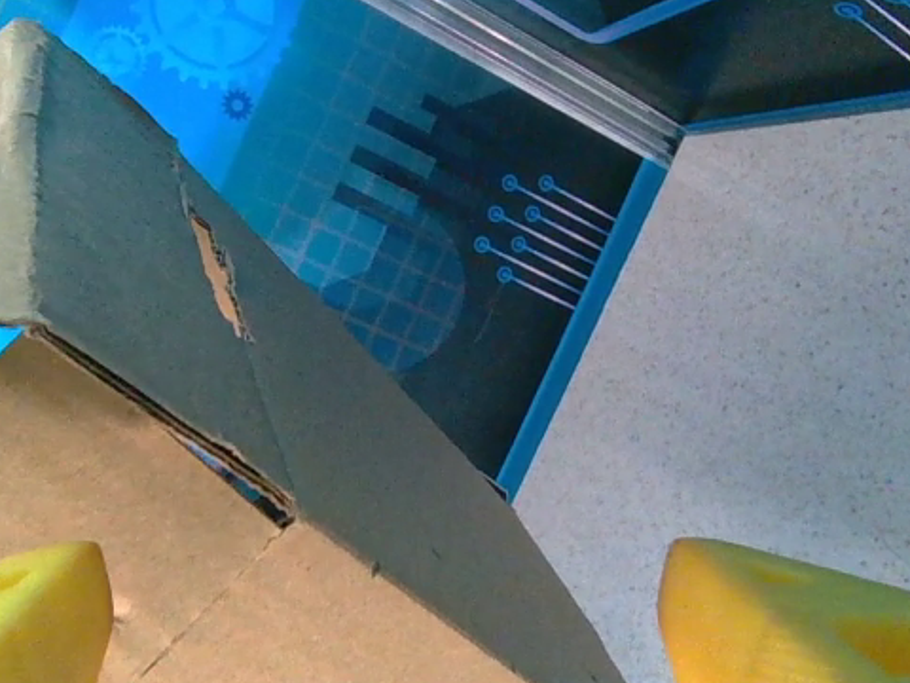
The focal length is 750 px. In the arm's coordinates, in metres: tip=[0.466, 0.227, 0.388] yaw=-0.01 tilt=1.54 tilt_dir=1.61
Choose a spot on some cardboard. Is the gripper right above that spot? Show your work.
Cardboard: at (376, 606)
Where the gripper would land: right of the picture
Error right in the picture ≈ -0.026 m
Error up in the picture ≈ 0.019 m
Picture right, in the arm's axes = (cos(yaw), sin(yaw)) = (cos(-0.01), sin(-0.01)) = (1.000, -0.010)
Picture up, in the arm's axes = (-sin(yaw), cos(yaw)) = (0.010, 1.000)
Move = error right × picture right + error up × picture up = -0.026 × (1.000, -0.010) + 0.019 × (0.010, 1.000) = (-0.026, 0.019) m
Target = tip + move = (0.466, 0.227) + (-0.026, 0.019) = (0.440, 0.246) m
Length of the move = √((-0.026)² + 0.019²) = 0.032 m
Lined up (within 0.02 m)? 0.032 ≥ 0.02, so no
